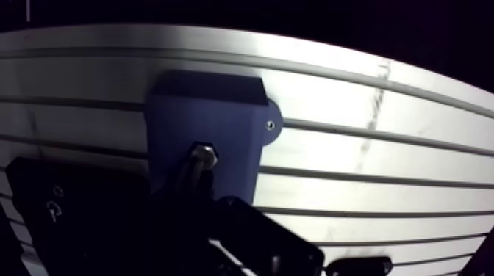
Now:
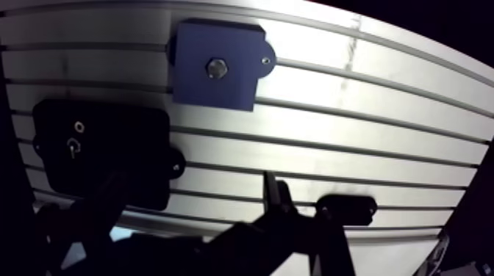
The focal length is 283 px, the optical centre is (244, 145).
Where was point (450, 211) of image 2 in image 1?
[469, 257]
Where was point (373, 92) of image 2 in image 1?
[399, 151]
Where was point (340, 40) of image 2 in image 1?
[364, 92]
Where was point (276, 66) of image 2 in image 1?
[283, 129]
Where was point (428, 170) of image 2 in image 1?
[450, 224]
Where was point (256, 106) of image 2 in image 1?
[260, 176]
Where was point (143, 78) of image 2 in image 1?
[121, 143]
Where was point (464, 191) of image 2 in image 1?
[484, 237]
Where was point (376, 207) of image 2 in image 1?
[392, 265]
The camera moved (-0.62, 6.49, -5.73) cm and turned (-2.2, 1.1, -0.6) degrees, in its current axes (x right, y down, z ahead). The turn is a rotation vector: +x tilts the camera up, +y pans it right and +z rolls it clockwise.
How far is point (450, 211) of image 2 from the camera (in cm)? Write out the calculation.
In image 1: (469, 257)
Lens distortion: too large to triangulate
Depth: about 43.6 cm
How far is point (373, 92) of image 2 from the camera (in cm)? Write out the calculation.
In image 1: (399, 151)
Lens distortion: too large to triangulate
Depth: about 31.9 cm
